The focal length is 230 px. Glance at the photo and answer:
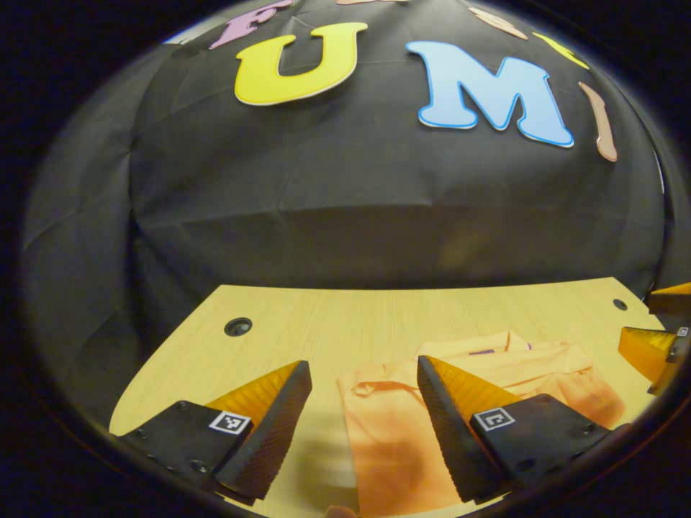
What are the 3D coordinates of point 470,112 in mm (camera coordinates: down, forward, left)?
(-352, 333, -252)

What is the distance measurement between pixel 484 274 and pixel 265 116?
0.670 metres

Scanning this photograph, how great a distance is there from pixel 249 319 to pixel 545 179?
730 mm

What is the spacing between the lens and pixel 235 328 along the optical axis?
0.383m

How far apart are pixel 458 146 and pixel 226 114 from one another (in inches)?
23.18

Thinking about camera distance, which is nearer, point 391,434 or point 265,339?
point 391,434

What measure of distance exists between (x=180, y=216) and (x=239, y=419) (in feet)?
2.314

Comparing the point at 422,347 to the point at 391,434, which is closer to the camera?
the point at 391,434

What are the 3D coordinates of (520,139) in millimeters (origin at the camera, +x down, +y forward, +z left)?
(-303, 327, -376)

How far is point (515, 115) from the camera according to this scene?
0.305m

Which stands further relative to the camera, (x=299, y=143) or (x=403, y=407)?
(x=299, y=143)

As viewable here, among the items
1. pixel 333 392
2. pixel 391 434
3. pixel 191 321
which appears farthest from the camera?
pixel 191 321

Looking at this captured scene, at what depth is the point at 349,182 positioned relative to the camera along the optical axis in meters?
0.435

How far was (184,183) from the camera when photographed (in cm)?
51.9

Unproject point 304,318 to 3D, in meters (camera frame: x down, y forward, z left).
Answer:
(0.124, 0.409, 0.076)

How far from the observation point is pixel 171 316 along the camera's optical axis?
734 mm

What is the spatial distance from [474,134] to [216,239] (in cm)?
68.1

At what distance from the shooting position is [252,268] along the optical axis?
1.853 ft

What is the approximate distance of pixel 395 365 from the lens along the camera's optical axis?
28.4 centimetres

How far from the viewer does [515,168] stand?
0.351m

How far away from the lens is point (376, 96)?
1.122 ft

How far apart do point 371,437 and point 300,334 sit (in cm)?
22.7

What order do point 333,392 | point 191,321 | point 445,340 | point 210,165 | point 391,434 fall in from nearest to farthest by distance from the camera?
point 391,434
point 333,392
point 445,340
point 191,321
point 210,165
